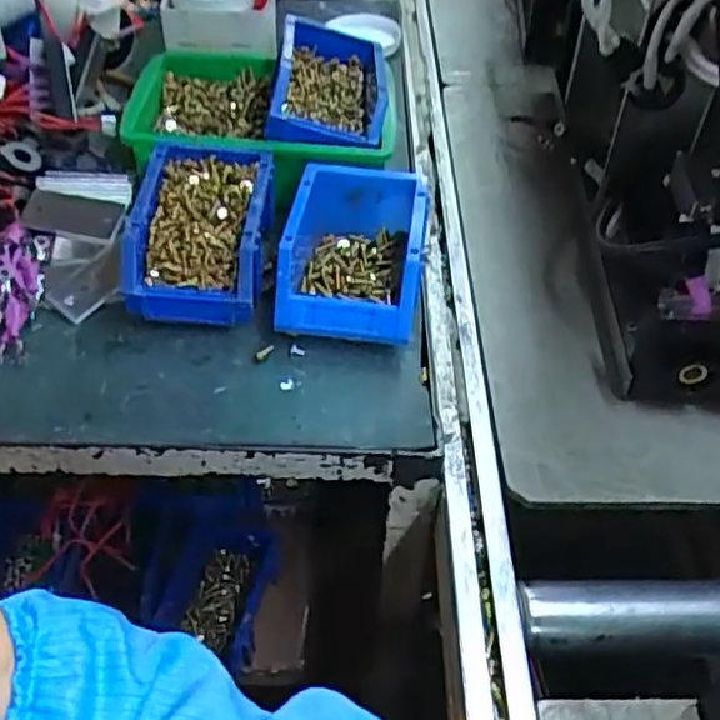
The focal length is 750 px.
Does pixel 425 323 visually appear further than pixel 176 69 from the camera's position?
No

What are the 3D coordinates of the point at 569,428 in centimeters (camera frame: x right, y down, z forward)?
(16.2, 5.3, 58.3)

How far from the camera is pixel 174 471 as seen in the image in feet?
1.799

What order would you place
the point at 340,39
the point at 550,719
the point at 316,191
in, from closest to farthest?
the point at 550,719, the point at 316,191, the point at 340,39

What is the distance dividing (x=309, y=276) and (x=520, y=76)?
548 millimetres

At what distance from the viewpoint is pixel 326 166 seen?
648 mm

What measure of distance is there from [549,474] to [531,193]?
1.212 feet

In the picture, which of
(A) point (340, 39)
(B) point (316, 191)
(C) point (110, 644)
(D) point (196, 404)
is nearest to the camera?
(C) point (110, 644)

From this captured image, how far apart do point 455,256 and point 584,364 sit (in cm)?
16.4

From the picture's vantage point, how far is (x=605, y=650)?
1.628 feet

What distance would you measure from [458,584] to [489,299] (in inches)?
11.60

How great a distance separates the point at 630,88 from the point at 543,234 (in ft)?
0.551

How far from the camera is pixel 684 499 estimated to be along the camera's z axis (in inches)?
21.40

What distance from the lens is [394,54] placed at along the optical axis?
985 millimetres

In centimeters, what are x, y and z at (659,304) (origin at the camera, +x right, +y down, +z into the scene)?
(26.7, -5.0, 67.0)

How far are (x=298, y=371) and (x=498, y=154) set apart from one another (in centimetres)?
42.8

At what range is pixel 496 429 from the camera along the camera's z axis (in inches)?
22.83

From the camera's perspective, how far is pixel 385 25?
3.228 feet

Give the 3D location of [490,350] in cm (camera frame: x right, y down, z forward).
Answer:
(11.2, -0.8, 64.8)

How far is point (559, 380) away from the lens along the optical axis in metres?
0.621

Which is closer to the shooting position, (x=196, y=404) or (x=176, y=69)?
(x=196, y=404)

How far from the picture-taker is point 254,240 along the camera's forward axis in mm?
587

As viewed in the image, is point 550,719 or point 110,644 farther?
point 550,719
